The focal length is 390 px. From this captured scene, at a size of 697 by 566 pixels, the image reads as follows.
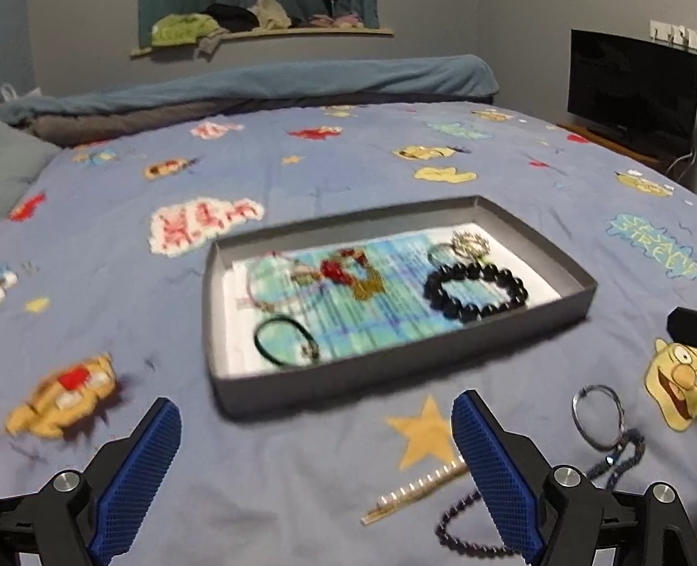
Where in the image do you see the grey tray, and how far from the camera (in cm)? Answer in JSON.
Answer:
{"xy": [399, 370], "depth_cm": 23.5}

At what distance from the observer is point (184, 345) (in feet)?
0.894

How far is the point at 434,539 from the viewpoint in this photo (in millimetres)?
164

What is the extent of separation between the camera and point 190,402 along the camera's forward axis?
0.222 meters

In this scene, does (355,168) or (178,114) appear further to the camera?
(178,114)

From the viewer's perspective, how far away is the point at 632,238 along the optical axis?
15.88 inches

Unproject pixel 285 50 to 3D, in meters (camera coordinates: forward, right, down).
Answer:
(2.033, -0.354, -1.434)

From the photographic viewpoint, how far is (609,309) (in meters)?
0.288

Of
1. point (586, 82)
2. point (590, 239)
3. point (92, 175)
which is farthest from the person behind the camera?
point (586, 82)

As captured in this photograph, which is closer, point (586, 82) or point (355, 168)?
point (355, 168)

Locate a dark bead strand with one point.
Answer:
[468,532]

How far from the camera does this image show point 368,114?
1045 millimetres

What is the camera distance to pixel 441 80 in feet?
4.011

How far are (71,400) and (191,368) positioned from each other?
0.096 meters

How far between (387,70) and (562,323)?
1.213 metres

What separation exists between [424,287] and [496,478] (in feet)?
0.821

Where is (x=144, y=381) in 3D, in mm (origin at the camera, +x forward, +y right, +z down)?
(240, -144, 70)

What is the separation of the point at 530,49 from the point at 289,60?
1484mm

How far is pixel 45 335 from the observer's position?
0.893 ft
